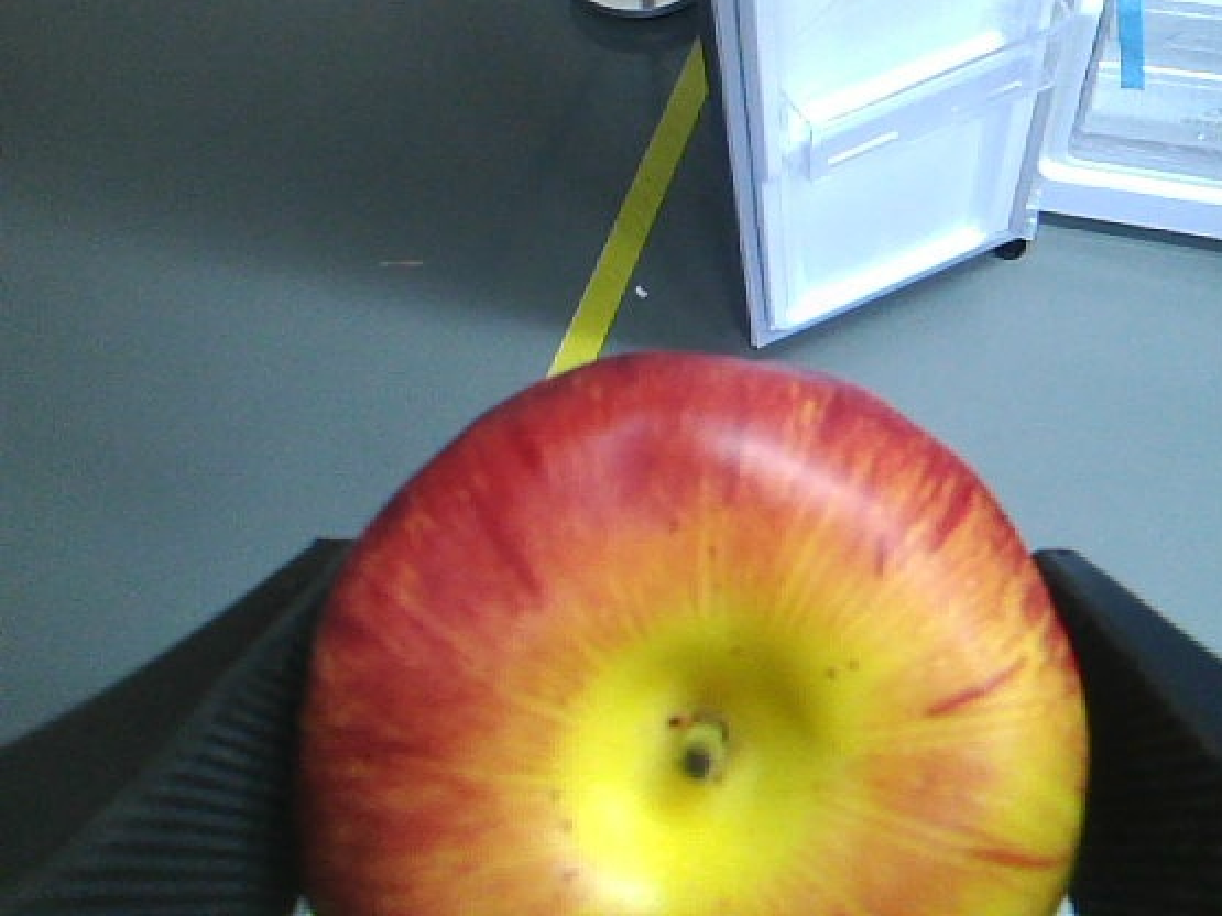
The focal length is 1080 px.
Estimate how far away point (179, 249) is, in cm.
161.7
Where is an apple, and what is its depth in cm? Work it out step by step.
Pixel: (696, 641)
Edge pixels: (315, 635), (1064, 635)
Span in pixels = 1064 - 315 = 749 px
Real span ≈ 6.6 cm
Distance = focal length · real span / span in pixels = 1080 · 6.6 / 749 = 9.5 cm
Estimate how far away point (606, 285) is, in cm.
147.8
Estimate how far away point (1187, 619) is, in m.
1.172
